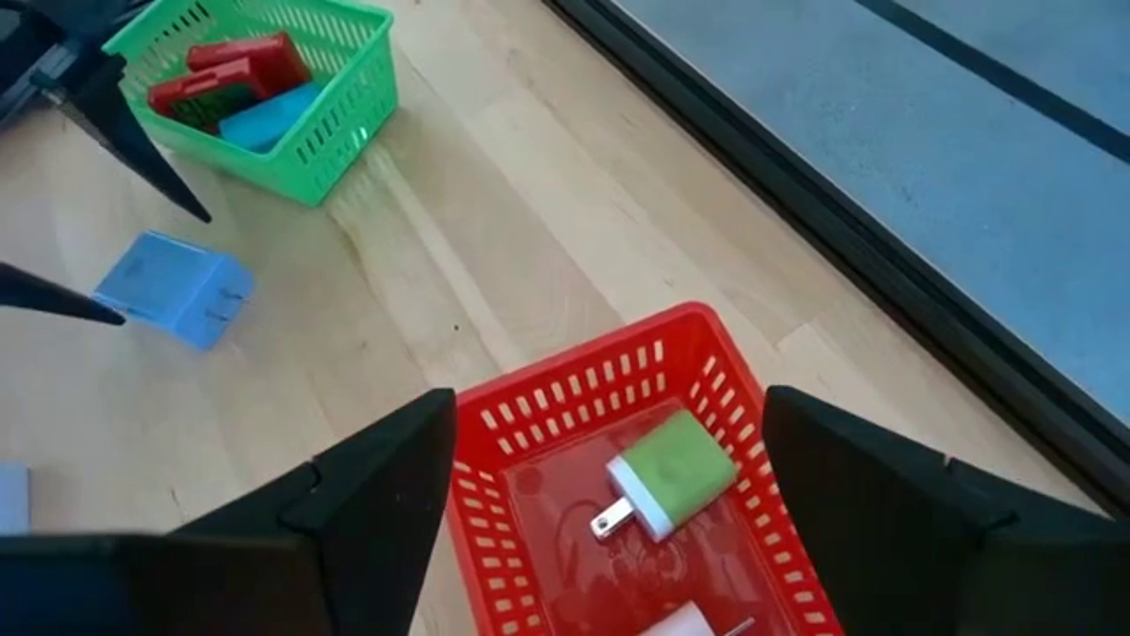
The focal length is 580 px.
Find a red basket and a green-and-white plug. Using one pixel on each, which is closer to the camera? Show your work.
Red basket: at (562, 520), depth ≈ 23.6 cm
Green-and-white plug: at (670, 474), depth ≈ 21.0 cm
Compare the depths: 21.0 < 23.6
Closer to the camera: green-and-white plug
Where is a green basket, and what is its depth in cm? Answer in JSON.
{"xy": [263, 87], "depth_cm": 34.6}
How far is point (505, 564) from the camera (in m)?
0.209
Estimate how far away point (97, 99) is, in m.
0.235
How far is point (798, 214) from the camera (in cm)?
28.6
